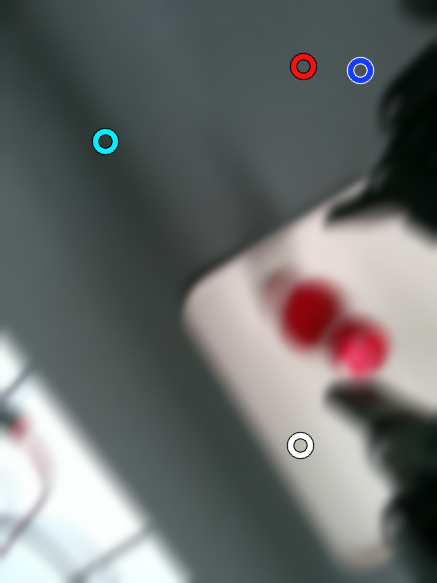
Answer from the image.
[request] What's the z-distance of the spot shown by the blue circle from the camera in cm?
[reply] Maybe 33.9 centimetres.
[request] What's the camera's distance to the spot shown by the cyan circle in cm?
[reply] Estimated at 33.8 centimetres.
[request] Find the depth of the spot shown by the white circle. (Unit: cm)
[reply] It's roughly 37.6 centimetres from the lens.
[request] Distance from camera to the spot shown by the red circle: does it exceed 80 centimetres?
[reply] No.
